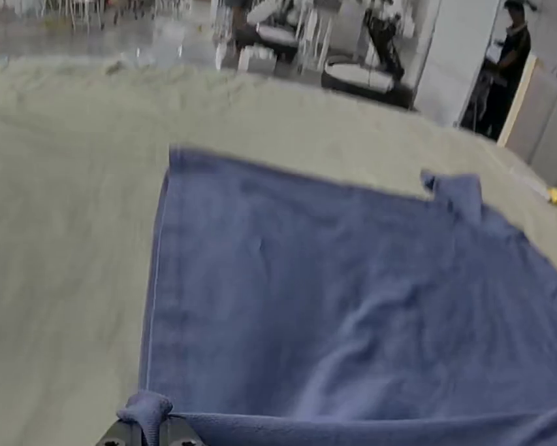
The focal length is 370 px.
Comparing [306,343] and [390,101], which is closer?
[306,343]

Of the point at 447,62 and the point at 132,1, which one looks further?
the point at 132,1

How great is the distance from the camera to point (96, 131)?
502mm

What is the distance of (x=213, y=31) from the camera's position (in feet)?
17.13

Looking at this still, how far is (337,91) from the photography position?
2882 mm

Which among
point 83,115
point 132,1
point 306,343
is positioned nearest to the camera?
point 306,343

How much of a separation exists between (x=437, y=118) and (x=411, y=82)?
2.400 ft

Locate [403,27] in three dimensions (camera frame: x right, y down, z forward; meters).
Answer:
(1.093, -1.515, 2.706)

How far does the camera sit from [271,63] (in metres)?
3.37

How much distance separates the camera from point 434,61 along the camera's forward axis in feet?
10.81

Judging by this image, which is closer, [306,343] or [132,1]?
[306,343]

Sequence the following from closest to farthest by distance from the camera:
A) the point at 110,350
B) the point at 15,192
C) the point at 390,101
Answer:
1. the point at 110,350
2. the point at 15,192
3. the point at 390,101

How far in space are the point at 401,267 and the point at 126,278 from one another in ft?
0.95

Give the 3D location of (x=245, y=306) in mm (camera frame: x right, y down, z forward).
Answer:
(-25, 67, 296)

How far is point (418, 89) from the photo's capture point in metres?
3.57

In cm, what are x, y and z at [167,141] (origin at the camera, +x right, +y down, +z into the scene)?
(-15.8, -12.2, 52.4)

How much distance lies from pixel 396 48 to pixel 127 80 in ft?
8.77

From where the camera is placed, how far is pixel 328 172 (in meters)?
0.58

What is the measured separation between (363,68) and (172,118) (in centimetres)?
259.5

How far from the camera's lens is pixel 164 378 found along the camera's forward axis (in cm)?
22.4

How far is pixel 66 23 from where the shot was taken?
173.38 inches

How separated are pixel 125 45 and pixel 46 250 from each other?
4.25 meters

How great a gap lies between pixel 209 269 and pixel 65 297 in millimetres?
126
